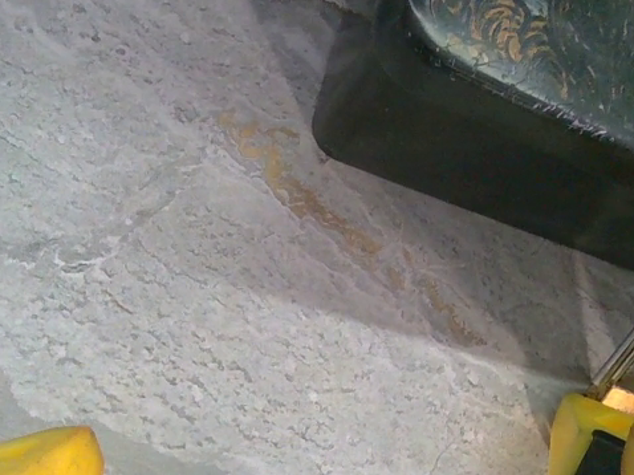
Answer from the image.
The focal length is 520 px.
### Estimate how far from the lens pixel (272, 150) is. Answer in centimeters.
18.1

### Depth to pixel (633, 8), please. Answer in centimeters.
11.8

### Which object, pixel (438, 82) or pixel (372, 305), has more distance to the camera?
pixel (372, 305)

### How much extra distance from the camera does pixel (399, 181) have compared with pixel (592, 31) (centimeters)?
7.2

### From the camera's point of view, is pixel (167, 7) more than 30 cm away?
no

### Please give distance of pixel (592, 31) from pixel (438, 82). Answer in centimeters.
3.9

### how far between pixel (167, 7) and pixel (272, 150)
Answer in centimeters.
5.8

